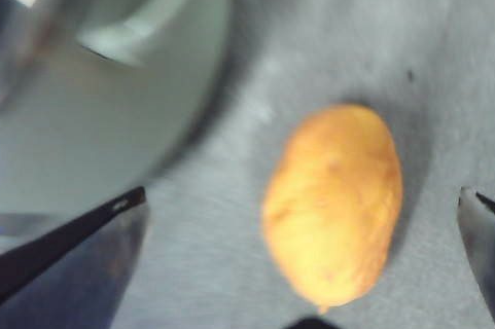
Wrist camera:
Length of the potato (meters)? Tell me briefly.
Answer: It's about 0.094 metres long.
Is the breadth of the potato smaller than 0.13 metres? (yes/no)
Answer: yes
